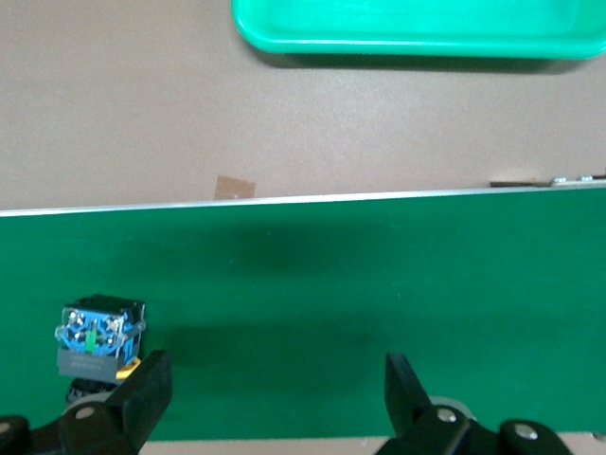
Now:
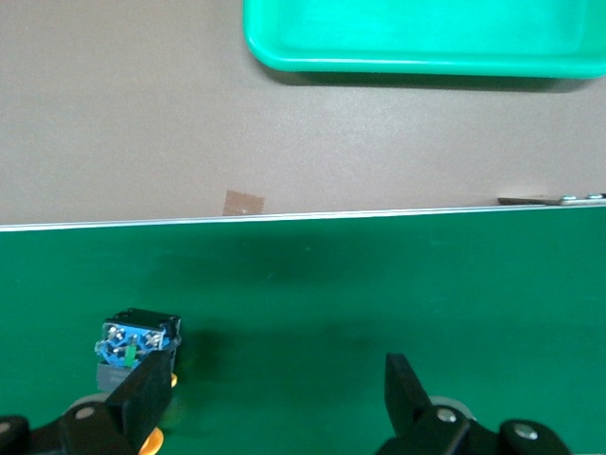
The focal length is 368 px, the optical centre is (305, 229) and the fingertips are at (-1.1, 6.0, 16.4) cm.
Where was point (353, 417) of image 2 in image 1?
[349, 409]
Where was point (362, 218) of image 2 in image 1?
[349, 201]
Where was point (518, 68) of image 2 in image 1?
[510, 49]
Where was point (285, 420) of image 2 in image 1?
[276, 410]
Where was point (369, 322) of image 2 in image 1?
[361, 311]
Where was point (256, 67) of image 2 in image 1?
[245, 50]
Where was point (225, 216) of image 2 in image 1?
[216, 201]
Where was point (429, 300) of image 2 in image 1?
[421, 287]
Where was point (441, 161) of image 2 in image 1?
[433, 145]
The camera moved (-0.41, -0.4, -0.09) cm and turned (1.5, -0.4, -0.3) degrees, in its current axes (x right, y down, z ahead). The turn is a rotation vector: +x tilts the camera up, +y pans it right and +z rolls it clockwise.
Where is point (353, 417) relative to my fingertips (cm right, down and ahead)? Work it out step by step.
Match in image 1: (349, 409)
Lens distortion: small
Corrected for the turn = (349, 409) rotated by (-1.5, 0.4, 0.3) degrees = (351, 421)
Disparity in y = 421 − 417 = 4 px, too small to triangulate
Depth ≈ 21.7 cm
Right of the camera = (x − centre x) × depth ÷ focal length = (353 − 305) × 21.7 ÷ 368 = 2.8 cm
Down from the camera = (y − centre y) × depth ÷ focal length = (417 − 229) × 21.7 ÷ 368 = 11.1 cm
Offset = (right, down, depth) − fingertips = (2.8, 11.1, 21.7) − (-1.1, 6.0, 16.4) = (3.9, 5.1, 5.3) cm
Between the fingers? no
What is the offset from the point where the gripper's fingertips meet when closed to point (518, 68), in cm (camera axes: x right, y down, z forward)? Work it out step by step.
Match in image 1: (510, 49)
Lens distortion: small
Corrected for the turn = (510, 49) rotated by (-1.5, 0.4, 0.3) degrees = (512, 61)
Disparity in y = 61 − 68 = -7 px, too small to triangulate
Depth ≈ 23.3 cm
Right of the camera ≈ 13.7 cm
Down from the camera ≈ -10.3 cm
Offset = (right, down, depth) − fingertips = (13.7, -10.3, 23.3) − (-1.1, 6.0, 16.4) = (14.8, -16.3, 6.9) cm
Between the fingers? no
